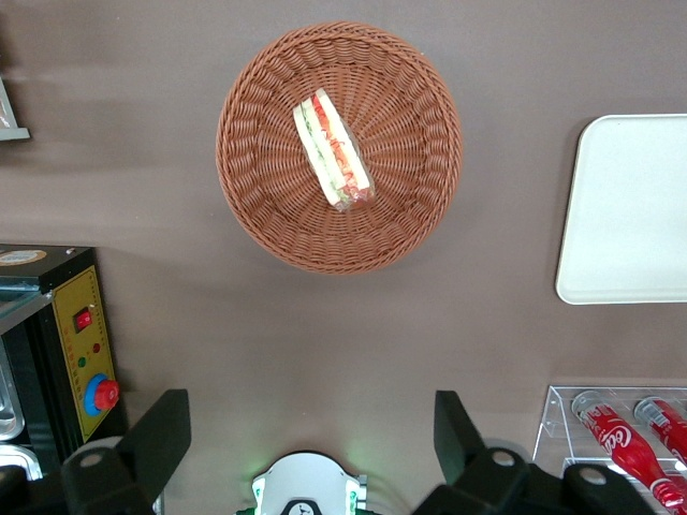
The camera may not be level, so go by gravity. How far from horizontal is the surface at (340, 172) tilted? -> Around 43 degrees.
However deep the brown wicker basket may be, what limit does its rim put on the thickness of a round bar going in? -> Around 271 mm.
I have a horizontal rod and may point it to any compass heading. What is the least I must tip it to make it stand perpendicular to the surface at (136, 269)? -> Around 90 degrees.
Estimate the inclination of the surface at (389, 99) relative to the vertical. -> Around 85 degrees.
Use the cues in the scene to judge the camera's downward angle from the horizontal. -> Around 71 degrees.
